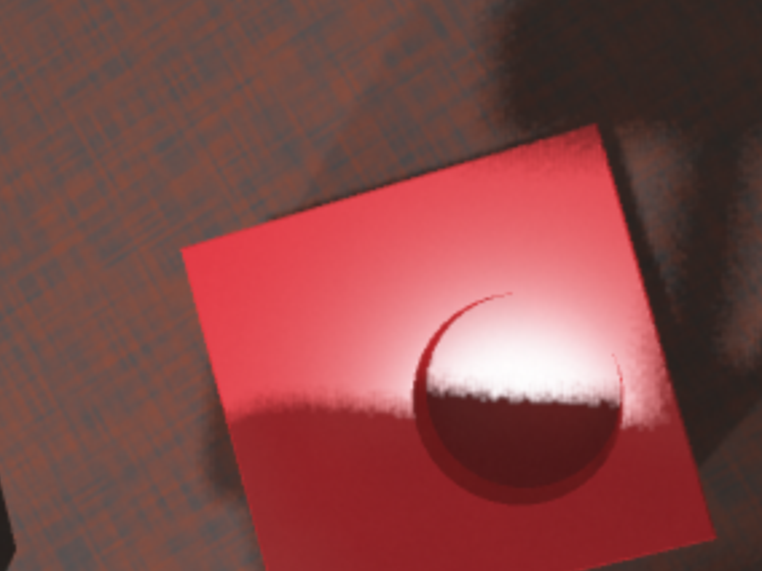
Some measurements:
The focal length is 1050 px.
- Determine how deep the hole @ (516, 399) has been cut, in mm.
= 17
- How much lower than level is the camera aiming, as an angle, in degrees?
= 79
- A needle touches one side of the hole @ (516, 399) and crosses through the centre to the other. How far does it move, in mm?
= 37
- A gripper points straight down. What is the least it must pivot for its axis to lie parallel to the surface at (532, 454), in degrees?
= 90
